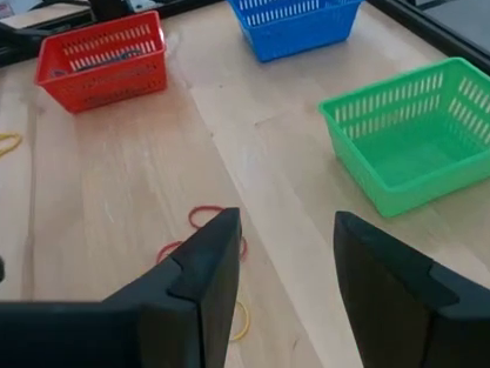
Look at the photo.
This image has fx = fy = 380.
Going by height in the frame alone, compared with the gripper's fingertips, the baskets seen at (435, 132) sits higher.
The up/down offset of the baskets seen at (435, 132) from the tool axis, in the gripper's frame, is 5.2 centimetres down.
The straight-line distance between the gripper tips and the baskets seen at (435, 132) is 31.8 centimetres.
